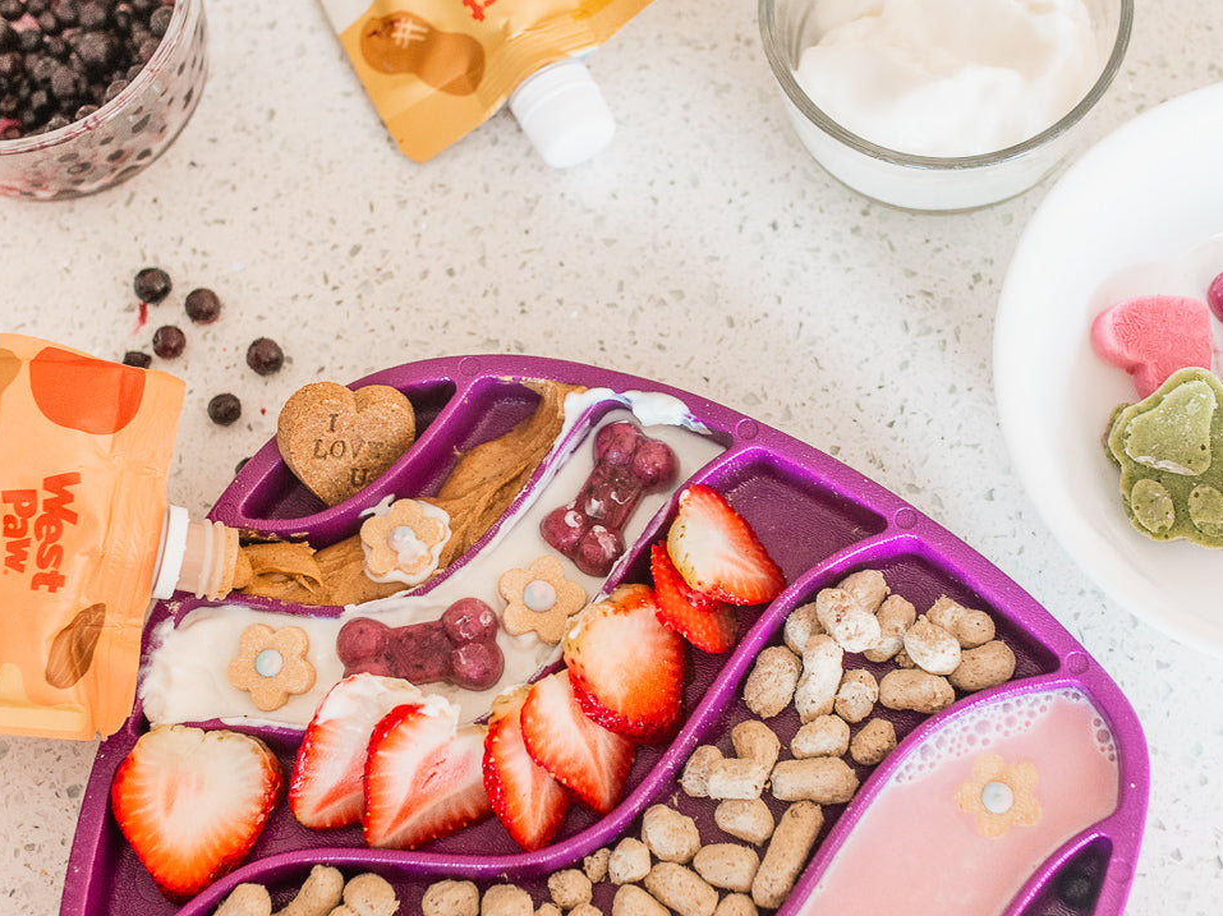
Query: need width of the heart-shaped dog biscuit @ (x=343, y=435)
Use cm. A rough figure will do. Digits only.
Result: 3
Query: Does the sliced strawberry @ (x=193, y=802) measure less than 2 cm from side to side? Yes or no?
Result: no
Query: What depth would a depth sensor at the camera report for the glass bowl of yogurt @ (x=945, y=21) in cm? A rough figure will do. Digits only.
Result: 47
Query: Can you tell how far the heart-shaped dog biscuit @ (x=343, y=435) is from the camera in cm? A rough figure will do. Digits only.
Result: 47
